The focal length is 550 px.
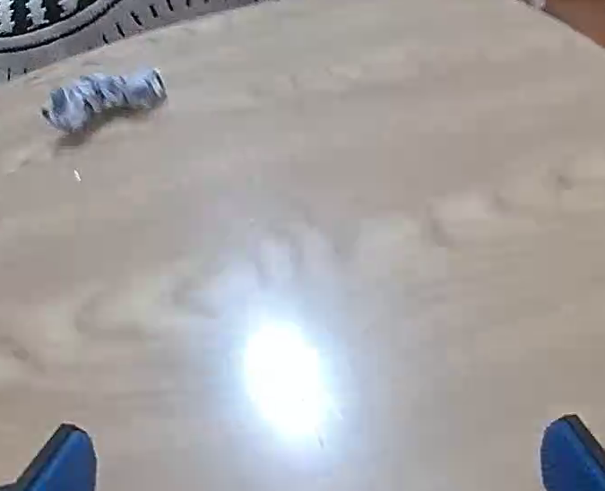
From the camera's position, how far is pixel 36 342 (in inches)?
9.55

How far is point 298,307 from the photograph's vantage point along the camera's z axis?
0.234 m

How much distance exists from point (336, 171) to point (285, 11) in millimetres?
277

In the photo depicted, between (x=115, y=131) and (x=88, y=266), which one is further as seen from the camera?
(x=115, y=131)

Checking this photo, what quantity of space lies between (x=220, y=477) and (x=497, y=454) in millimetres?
98

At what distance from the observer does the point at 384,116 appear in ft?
1.095

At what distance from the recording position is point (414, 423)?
186 millimetres

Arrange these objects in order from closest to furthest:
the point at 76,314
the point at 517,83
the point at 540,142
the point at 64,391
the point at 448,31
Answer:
the point at 64,391, the point at 76,314, the point at 540,142, the point at 517,83, the point at 448,31

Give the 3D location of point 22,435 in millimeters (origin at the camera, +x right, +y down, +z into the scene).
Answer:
(-122, 80, 205)

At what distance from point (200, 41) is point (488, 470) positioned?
1.424 ft

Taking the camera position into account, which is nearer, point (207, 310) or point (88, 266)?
point (207, 310)

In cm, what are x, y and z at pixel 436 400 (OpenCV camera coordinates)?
(4.9, 5.6, 19.2)

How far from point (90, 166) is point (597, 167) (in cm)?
31.5

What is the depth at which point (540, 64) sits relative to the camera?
1.191 ft

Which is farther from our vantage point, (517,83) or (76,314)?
(517,83)

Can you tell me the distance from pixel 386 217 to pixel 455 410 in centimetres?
10.9

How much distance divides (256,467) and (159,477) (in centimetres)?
3.8

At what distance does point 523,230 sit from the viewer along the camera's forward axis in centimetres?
24.6

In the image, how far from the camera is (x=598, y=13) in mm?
1504

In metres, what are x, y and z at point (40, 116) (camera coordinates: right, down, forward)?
(-0.226, -0.114, 0.428)

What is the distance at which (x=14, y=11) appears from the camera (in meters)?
0.794

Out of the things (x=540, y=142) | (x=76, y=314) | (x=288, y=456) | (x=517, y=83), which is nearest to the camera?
(x=288, y=456)

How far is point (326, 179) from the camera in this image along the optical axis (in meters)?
0.295
